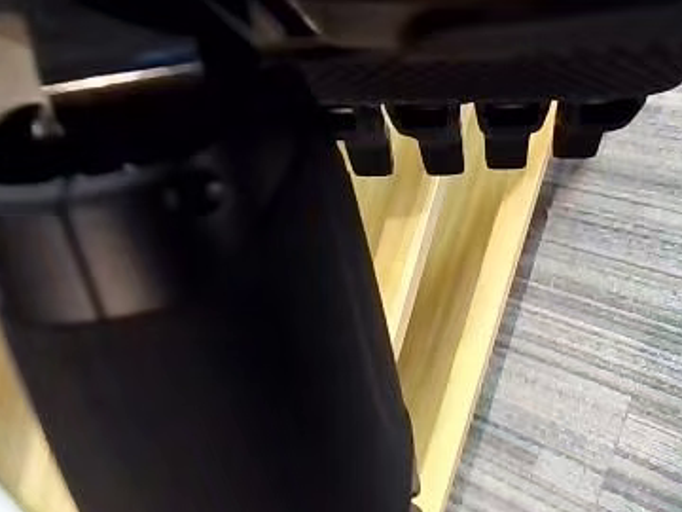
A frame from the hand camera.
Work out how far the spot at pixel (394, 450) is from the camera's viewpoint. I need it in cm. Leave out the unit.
6.6
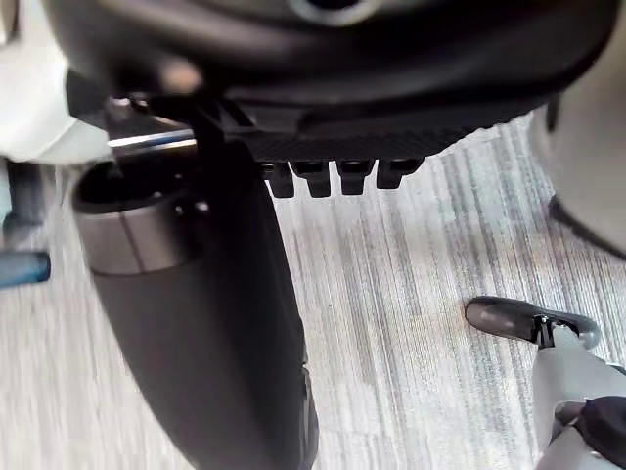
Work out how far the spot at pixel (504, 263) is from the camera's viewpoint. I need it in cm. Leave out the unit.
51.8
